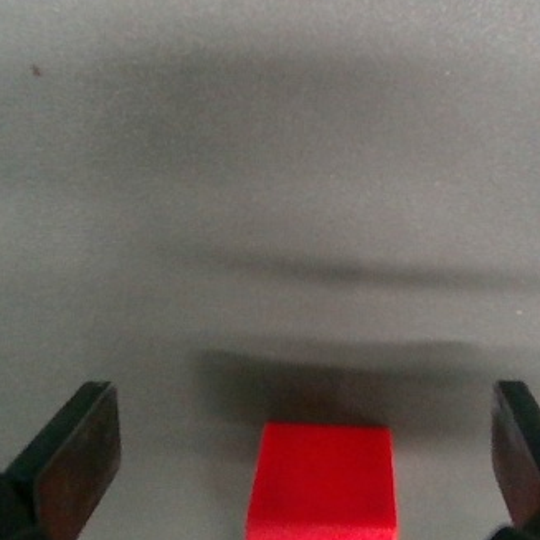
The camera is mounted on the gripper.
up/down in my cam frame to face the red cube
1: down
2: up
1
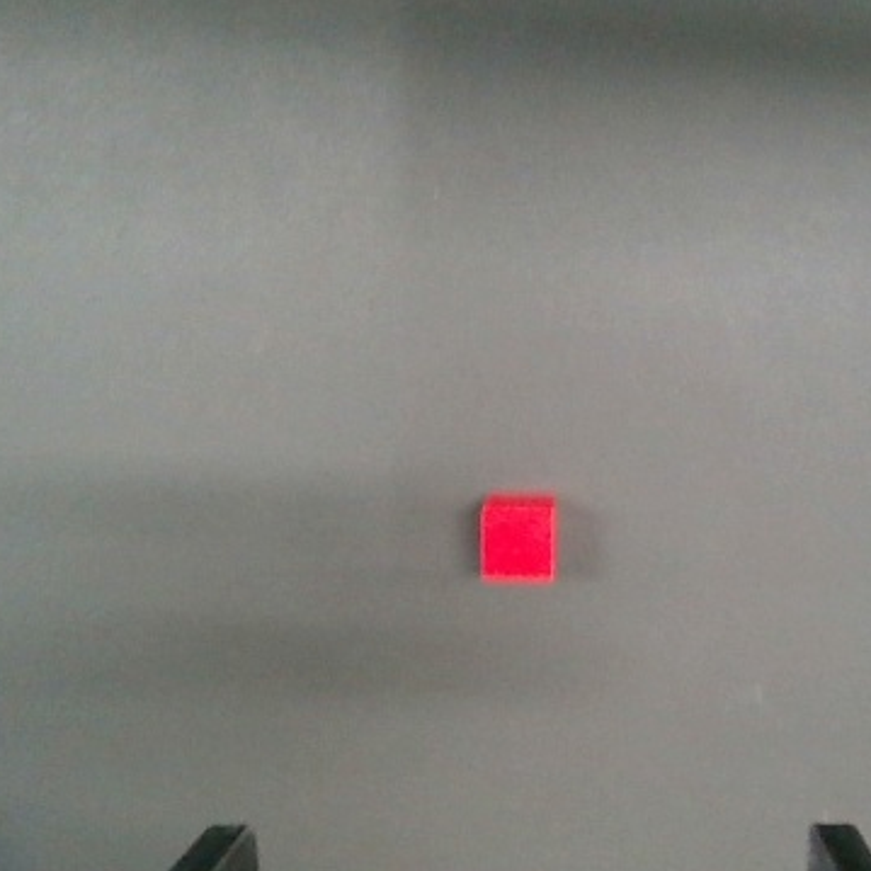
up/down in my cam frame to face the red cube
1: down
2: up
2
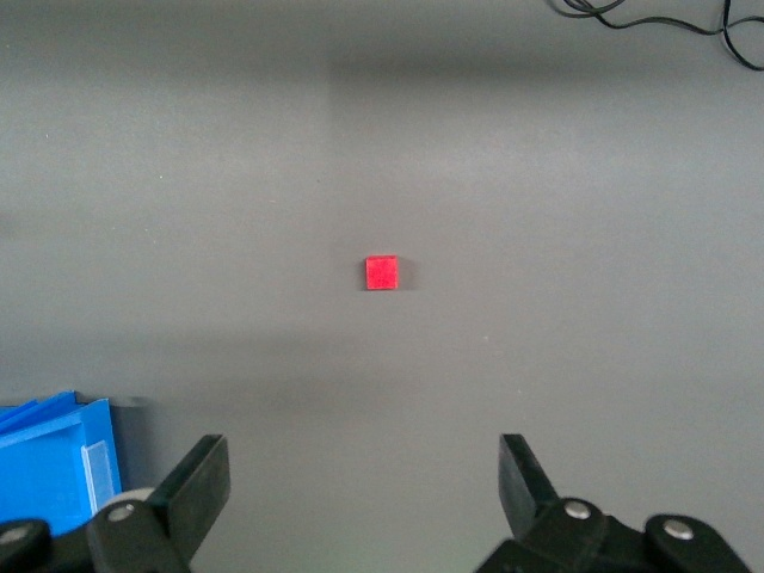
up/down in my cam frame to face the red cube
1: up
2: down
1
